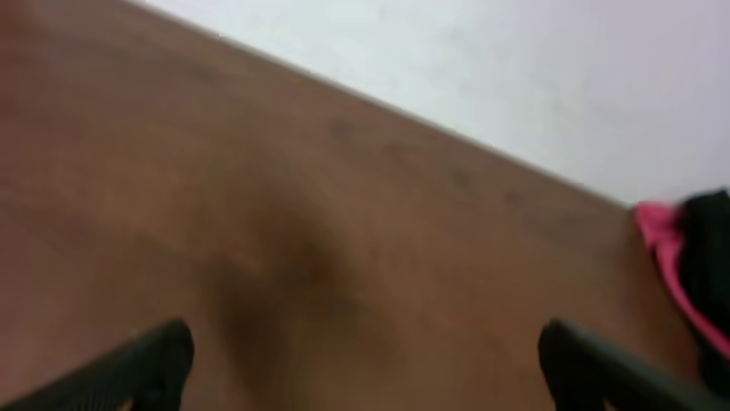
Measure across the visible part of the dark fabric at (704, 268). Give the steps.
Real size ≈ 19.3 cm
Opposite edges: (704, 195), (704, 314)
Size in pixels = 314 - 195 = 119 px
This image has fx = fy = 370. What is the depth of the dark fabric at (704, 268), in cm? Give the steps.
Depth = focal length · real size / size in pixels = 370 · 19.3 / 119 = 60.0 cm
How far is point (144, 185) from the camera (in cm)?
38.2
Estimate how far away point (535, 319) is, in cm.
45.8
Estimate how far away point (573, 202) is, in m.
0.62
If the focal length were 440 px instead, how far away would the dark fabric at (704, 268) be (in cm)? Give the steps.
Depth = focal length · real size / size in pixels = 440 · 19.3 / 119 = 71.4 cm
